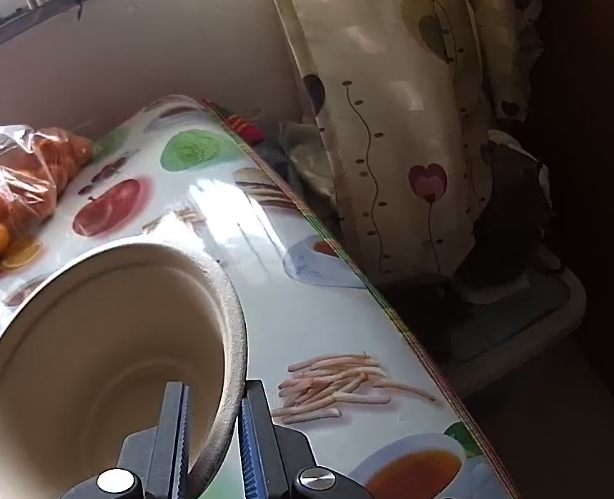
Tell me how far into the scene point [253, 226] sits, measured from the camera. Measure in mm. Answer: 323 mm
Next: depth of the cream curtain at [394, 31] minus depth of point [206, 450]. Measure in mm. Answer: 277 mm
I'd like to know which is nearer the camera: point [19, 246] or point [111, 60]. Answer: point [19, 246]
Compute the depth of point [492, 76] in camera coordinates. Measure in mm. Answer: 708 mm
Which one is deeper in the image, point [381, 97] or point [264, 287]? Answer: point [381, 97]
